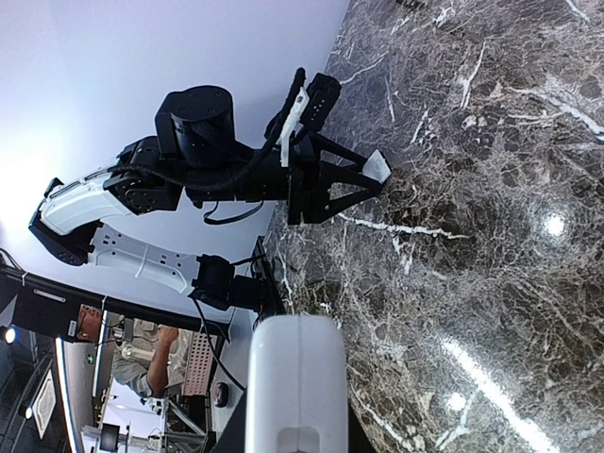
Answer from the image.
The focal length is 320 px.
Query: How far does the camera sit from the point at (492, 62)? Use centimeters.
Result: In camera coordinates, the point at (492, 62) has a depth of 21 centimetres.
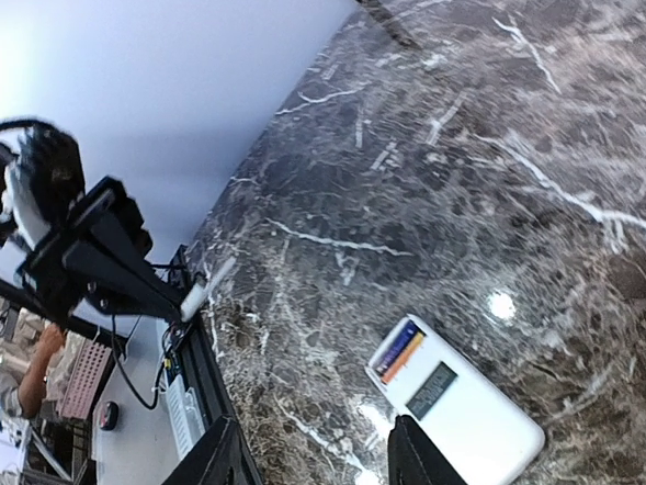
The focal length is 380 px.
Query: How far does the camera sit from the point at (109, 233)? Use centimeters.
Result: In camera coordinates, the point at (109, 233) has a depth of 21 centimetres.
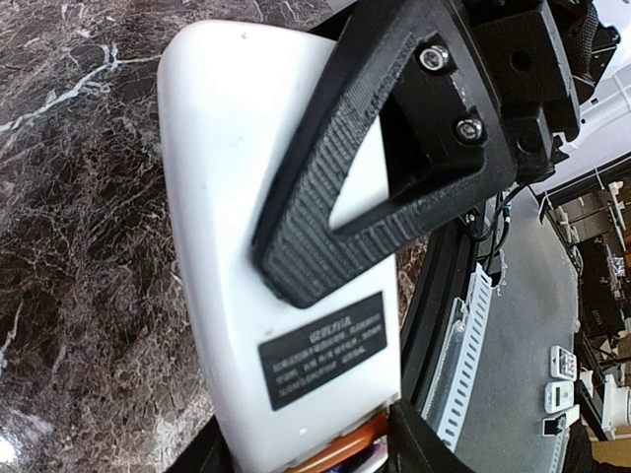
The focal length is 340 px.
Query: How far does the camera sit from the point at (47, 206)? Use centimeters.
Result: In camera coordinates, the point at (47, 206) has a depth of 16 centimetres.
